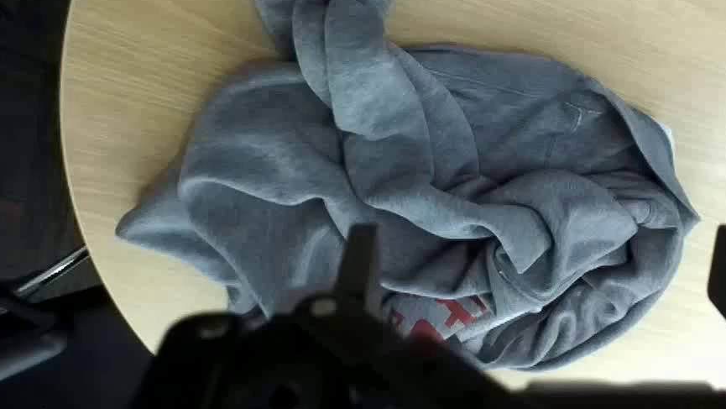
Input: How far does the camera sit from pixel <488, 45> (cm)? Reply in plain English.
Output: It's roughly 48.8 cm from the lens.
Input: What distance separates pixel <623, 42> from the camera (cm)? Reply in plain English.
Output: Depth: 49.1 cm.
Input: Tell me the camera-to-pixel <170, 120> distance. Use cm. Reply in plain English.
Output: Roughly 51.4 cm.
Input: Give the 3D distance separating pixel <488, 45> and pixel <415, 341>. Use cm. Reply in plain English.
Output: ~42.9 cm
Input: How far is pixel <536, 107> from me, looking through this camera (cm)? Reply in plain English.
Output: Somewhere near 51.5 cm.
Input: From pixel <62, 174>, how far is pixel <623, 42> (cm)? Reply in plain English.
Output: It comes to 131.4 cm.
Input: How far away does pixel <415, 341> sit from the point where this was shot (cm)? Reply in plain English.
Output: Its depth is about 9.8 cm.
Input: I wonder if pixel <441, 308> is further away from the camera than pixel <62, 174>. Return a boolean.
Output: false
